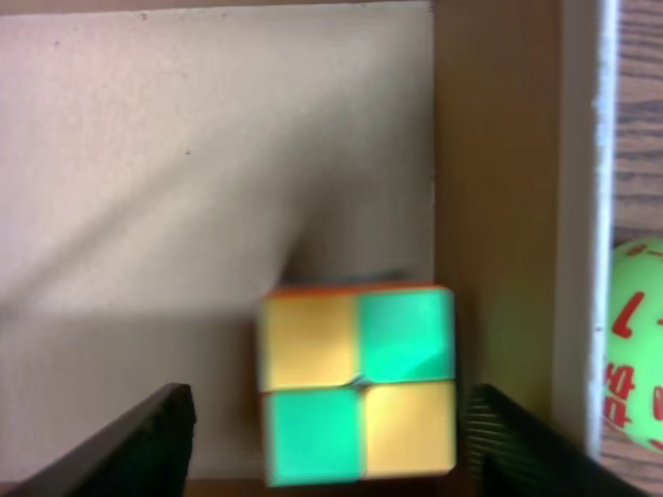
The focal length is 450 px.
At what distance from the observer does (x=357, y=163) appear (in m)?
0.17

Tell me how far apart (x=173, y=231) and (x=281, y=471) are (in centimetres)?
10.0

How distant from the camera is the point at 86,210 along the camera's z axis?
16.6cm

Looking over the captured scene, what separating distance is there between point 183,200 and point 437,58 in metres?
0.10

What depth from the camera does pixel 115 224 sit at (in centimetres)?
16.6

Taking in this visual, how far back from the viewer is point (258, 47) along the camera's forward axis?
16.1 cm

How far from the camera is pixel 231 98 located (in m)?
0.16

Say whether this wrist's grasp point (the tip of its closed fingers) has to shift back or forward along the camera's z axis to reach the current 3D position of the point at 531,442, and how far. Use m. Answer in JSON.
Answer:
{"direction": "back", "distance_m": 0.028}

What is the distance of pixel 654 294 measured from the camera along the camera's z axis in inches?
4.76

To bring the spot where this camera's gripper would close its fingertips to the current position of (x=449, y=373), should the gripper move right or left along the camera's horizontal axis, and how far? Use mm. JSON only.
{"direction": "right", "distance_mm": 28}

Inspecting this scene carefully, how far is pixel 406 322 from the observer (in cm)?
9.9

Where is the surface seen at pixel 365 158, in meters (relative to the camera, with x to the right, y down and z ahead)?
(0.013, -0.034, 0.167)

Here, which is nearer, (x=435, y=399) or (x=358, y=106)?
(x=435, y=399)

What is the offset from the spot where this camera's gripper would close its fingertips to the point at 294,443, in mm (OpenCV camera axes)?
(-6, 10, 6)

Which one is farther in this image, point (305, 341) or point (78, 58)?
point (78, 58)

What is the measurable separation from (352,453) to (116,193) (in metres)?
0.13

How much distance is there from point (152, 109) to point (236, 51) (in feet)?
0.12

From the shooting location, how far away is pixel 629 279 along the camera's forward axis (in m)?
0.13

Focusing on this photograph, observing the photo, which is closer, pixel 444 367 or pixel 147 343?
pixel 444 367

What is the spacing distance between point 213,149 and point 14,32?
0.08m

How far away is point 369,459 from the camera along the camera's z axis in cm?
10.1

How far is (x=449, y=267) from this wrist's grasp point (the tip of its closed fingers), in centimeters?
7.7

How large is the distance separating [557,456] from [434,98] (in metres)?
0.13

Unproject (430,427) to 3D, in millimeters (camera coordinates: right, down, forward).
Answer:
(22, 40, 101)

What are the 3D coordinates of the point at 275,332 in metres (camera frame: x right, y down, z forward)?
(-0.012, 0.019, 0.100)
